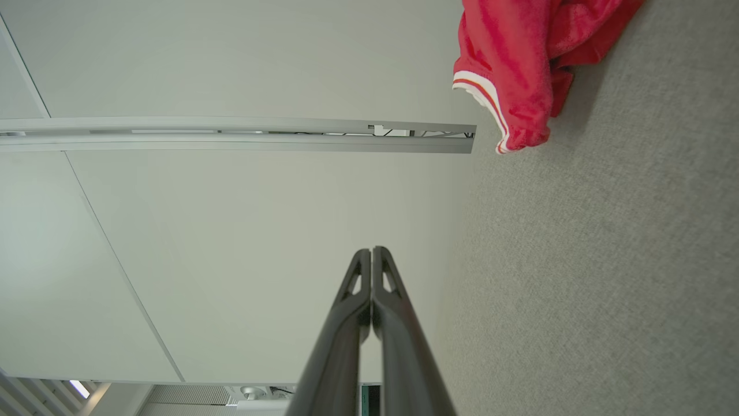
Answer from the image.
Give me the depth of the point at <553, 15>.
Maybe 14.9 cm.
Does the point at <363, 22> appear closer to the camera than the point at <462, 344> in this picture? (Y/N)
N
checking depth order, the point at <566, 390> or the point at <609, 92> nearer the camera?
Should be the point at <609, 92>.
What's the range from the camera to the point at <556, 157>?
I'd estimate 20.2 cm.
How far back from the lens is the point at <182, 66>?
About 56.5 cm.
